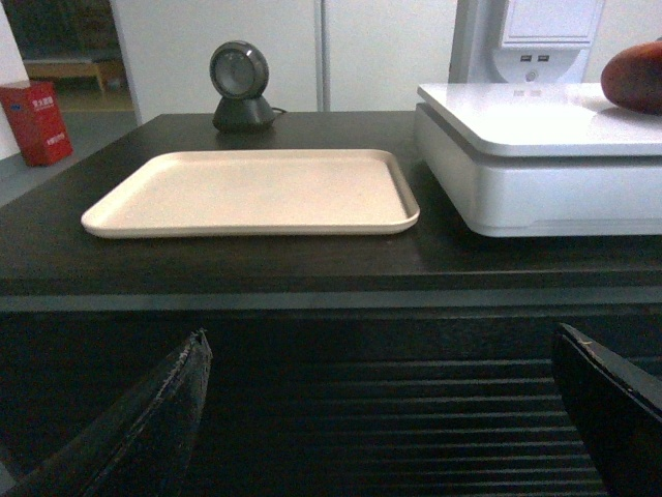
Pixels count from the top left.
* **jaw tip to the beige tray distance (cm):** 37.5
